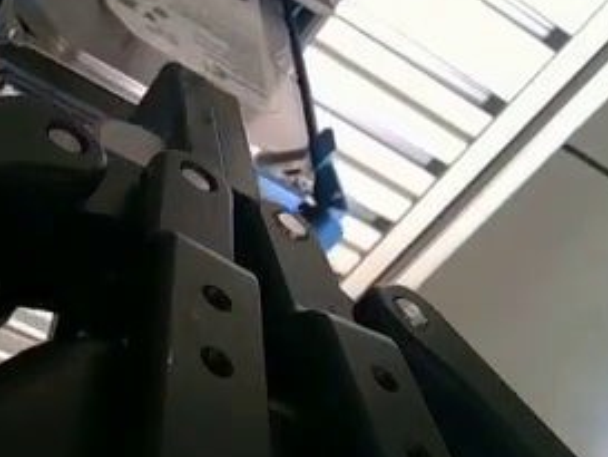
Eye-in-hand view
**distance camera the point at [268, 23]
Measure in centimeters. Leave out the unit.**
31.1

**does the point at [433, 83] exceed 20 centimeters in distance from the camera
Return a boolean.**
True

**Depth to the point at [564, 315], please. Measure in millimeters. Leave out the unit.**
1512

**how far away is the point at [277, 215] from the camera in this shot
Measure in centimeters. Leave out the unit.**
12.5

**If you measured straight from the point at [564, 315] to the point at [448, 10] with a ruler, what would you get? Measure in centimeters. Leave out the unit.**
120.0

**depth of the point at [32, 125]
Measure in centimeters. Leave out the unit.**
10.2

